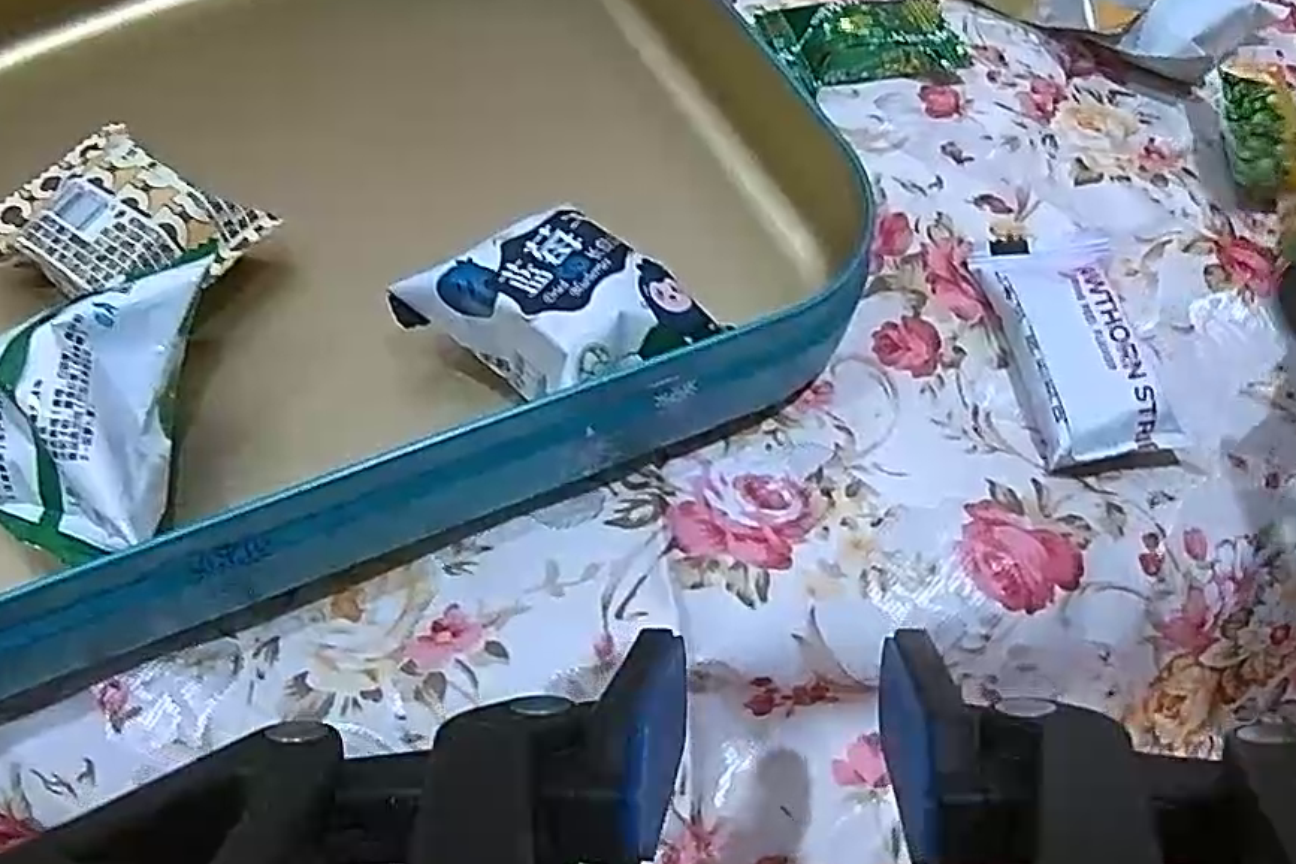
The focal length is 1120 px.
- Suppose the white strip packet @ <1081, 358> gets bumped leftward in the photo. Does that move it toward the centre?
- yes
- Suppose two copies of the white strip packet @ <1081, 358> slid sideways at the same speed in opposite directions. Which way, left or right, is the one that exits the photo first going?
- right
